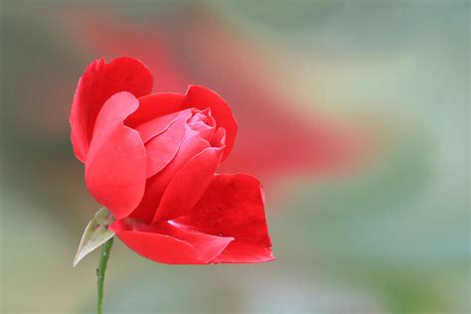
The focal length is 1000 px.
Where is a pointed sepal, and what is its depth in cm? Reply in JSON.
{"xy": [94, 234], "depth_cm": 28.0}
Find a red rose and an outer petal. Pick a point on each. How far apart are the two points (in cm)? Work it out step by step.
Red rose: pixel (166, 167), depth ~ 27.9 cm
Outer petal: pixel (116, 158), depth ~ 27.5 cm
Gap in the image plane ~ 1.4 cm
Depth gap = 27.9 - 27.5 = 0.4 cm
Total distance = sqrt(gap in the image plane**2 + depth gap**2) = sqrt(1.4**2 + 0.4**2) = 1.5 cm
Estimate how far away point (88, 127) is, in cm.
30.4
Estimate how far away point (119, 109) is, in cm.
28.4
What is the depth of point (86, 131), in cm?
30.3
